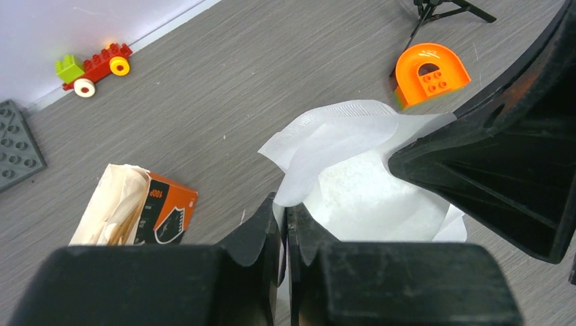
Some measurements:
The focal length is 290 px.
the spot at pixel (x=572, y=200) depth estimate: 0.095 metres
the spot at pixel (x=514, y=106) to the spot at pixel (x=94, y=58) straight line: 0.552 metres
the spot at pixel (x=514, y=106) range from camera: 0.085 metres
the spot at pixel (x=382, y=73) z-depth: 0.451 metres
